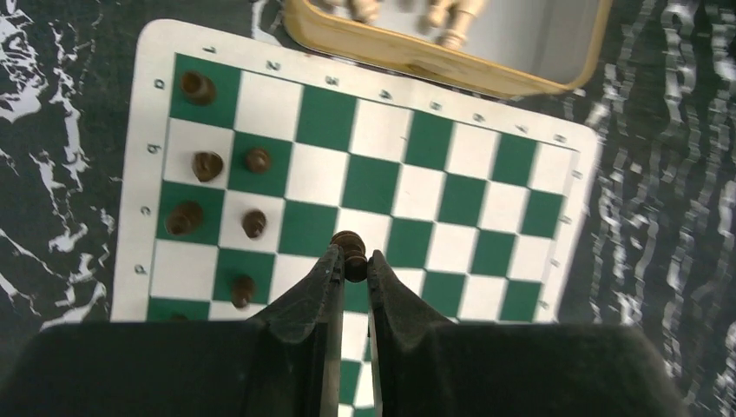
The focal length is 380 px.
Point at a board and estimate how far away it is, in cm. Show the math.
Position in the image: (423, 167)
Opposite edges: (124, 168), (584, 214)
Size in the image = sqrt((584 - 124)^2 + (214 - 168)^2) = 462 px
Actual size ≈ 33.9 cm
Depth = focal length * actual size / size in the image = 380 * 33.9 / 462 = 27.9 cm
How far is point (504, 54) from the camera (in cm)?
26.5
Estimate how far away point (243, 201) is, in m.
0.238
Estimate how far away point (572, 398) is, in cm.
3.0
